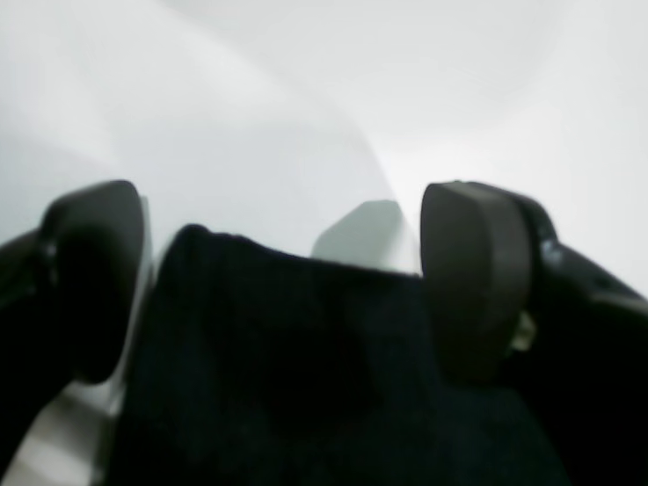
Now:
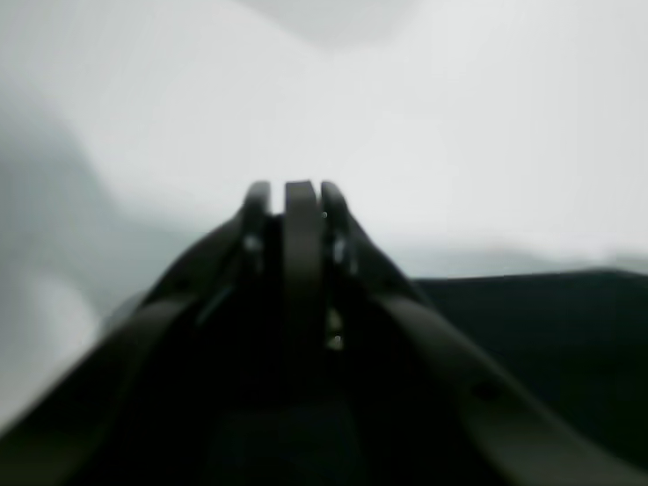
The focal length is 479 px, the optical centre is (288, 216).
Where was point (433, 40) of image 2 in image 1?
[588, 119]
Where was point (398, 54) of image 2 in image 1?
[525, 144]
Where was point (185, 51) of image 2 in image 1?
[145, 134]
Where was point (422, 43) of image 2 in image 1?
[568, 124]
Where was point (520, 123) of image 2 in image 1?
out of view
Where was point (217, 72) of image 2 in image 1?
[203, 178]
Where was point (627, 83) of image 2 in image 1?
out of view
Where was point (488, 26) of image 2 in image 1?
out of view
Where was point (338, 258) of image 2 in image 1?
on the gripper
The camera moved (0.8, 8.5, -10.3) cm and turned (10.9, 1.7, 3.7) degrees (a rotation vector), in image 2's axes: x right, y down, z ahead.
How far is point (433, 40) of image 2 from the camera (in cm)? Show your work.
In image 1: (588, 119)
Lens distortion: small
With the camera's turn undone = (588, 119) rotated by (-10.9, -1.7, -3.7) degrees = (558, 194)
Parallax in y = 194 − 40 = 154 px
Pixels from centre = 194 − 216 = -22 px
Depth = (focal length × move down − pixels from centre × move ahead) ÷ parallax = (479 × 8.5 − (-22) × (-10.3)) ÷ 154 = (4071.5 − 226.6) ÷ 154 = 3844.9 ÷ 154 = 25.0 cm
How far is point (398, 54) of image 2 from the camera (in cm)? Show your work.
In image 1: (525, 144)
Lens distortion: small
With the camera's turn undone = (525, 144) rotated by (-10.9, -1.7, -3.7) degrees = (503, 222)
Parallax in y = 222 − 54 = 168 px
Pixels from centre = 222 − 216 = 6 px
Depth = (focal length × move down − pixels from centre × move ahead) ÷ parallax = (479 × 8.5 − 6 × (-10.3)) ÷ 168 = (4071.5 − (-61.8)) ÷ 168 = 4133.3 ÷ 168 = 24.6 cm
